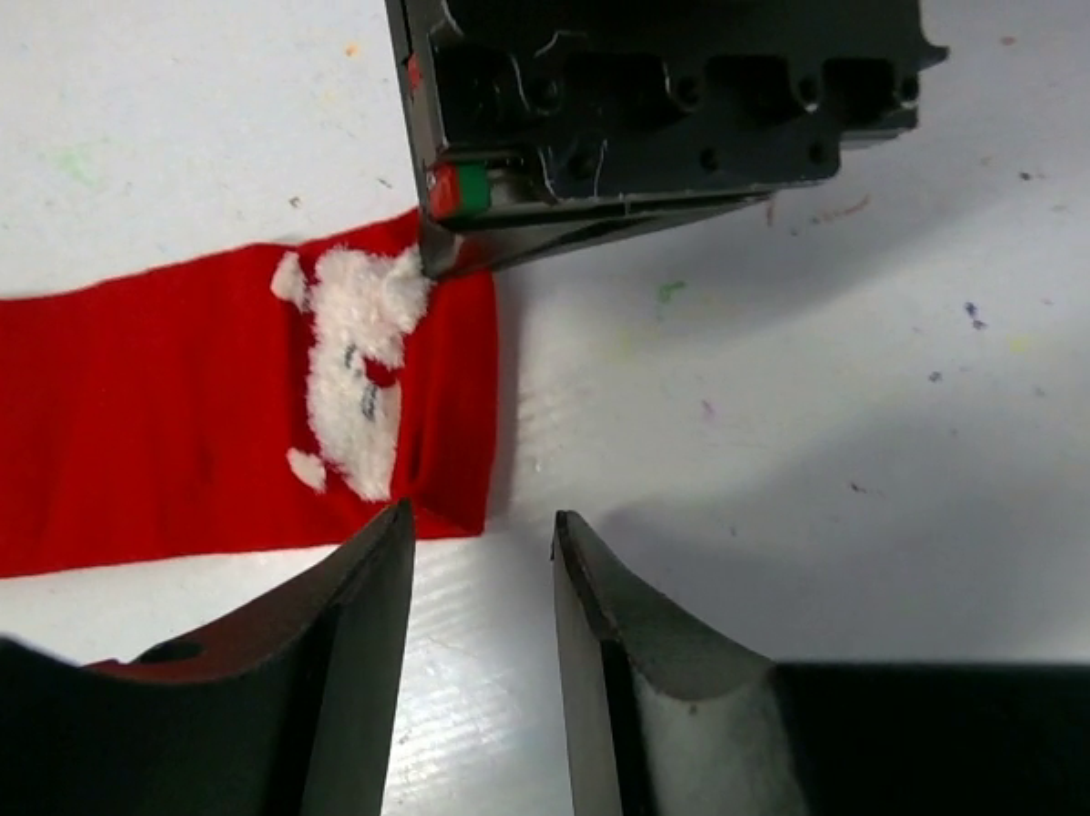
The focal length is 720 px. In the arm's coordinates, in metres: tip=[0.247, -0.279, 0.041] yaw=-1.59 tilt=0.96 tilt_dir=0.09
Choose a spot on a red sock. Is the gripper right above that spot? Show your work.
Red sock: at (119, 425)
Going straight down, the gripper lands at: (506, 518)
Offset right in the image ≈ -0.104 m
Offset up in the image ≈ 0.023 m
Image right, in the arm's axes = (cos(yaw), sin(yaw)) = (cos(-1.59), sin(-1.59)) = (-0.019, -1.000)
Image up, in the arm's axes = (-sin(yaw), cos(yaw)) = (1.000, -0.019)
Move = offset right * image right + offset up * image up = -0.104 * (-0.019, -1.000) + 0.023 * (1.000, -0.019) = (0.025, 0.104) m
Goal = tip + move = (0.247, -0.279) + (0.025, 0.104) = (0.272, -0.175) m
Length of the move = sqrt(0.025^2 + 0.104^2) = 0.107 m
Lined up (within 0.02 m)? 0.107 >= 0.02, so no
